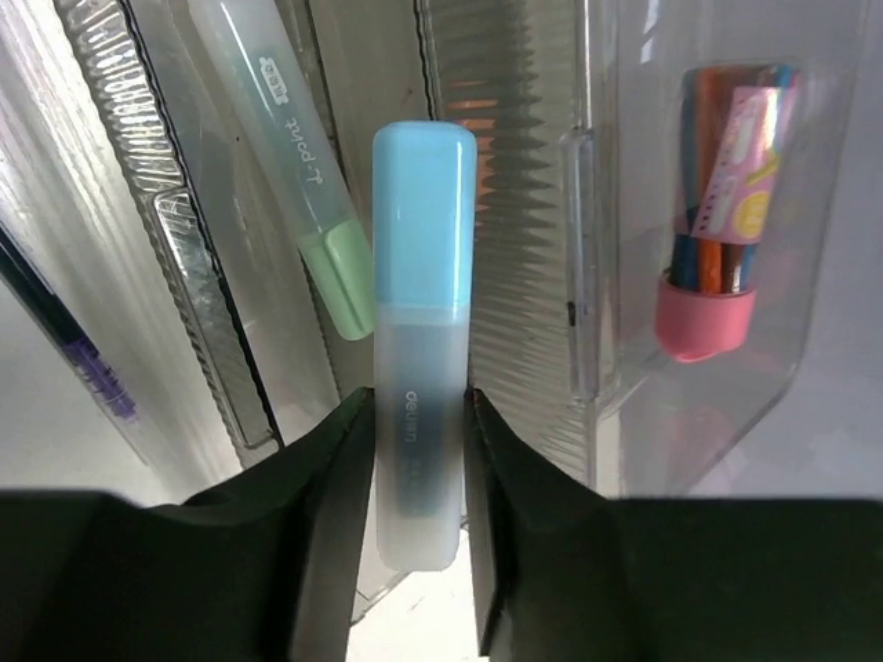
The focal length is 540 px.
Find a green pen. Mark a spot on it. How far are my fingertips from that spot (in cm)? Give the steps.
Where the fingertips would meet: pixel (418, 399), depth ≈ 14.9 cm
Green pen: pixel (243, 35), depth ≈ 14.8 cm
Forward = object depth − fingertip depth = 14.8 − 14.9 = -0.1 cm
Right of the fingertips ≈ -4.9 cm
Down from the fingertips ≈ -10.1 cm
Distance = √(forward² + right² + down²) = √((-0.1)² + (-4.9)² + (-10.1)²) = 11.2 cm
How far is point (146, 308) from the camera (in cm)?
21.4
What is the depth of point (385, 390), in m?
0.133
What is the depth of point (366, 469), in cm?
11.9
